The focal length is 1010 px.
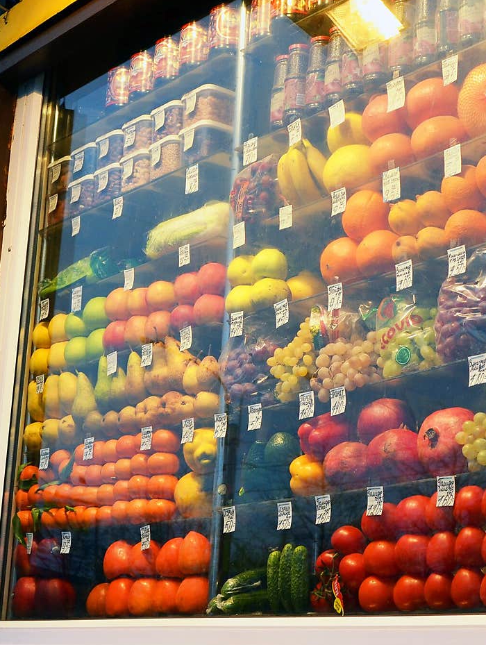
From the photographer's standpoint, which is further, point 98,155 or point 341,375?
point 98,155

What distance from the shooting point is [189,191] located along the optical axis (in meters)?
3.45

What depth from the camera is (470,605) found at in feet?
7.61

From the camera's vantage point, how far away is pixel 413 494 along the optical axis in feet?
8.35

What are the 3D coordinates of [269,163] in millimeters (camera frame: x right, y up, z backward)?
(82, 500, -3168)

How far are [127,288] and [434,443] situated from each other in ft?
4.72

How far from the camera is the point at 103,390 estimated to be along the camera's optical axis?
3.52 metres

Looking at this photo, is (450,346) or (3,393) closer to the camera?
(450,346)

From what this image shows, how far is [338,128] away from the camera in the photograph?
302 cm

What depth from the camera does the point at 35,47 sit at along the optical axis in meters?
3.87

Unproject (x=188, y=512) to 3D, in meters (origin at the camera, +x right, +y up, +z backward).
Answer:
(-0.17, -0.58, -3.09)

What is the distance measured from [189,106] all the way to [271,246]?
2.39 ft

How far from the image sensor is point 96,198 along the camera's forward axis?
149 inches

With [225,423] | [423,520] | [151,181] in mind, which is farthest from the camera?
[151,181]

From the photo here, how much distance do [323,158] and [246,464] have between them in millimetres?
946

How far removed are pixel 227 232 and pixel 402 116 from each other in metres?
0.71

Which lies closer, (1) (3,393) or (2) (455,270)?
(2) (455,270)

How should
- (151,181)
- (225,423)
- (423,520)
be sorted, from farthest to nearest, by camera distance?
(151,181), (225,423), (423,520)

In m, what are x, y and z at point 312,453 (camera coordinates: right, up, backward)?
(0.19, -0.36, -2.80)

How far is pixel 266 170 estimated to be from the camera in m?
3.17

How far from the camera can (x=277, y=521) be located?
9.32ft

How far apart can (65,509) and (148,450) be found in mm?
423

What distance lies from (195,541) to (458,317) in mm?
1082
